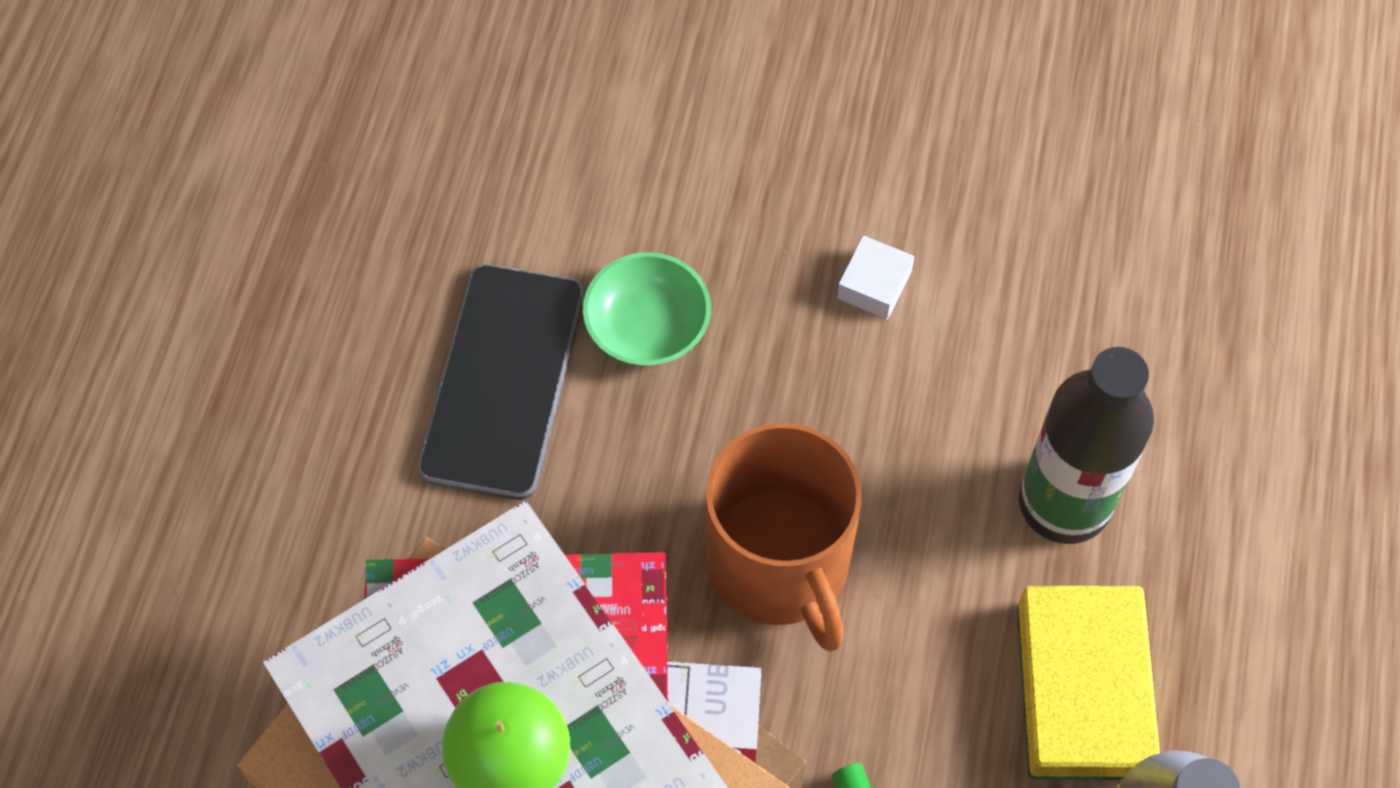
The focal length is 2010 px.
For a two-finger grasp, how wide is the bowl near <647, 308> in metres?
~0.08 metres
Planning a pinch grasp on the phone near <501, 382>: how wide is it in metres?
~0.07 metres
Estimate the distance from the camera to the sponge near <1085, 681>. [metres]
~1.14 metres
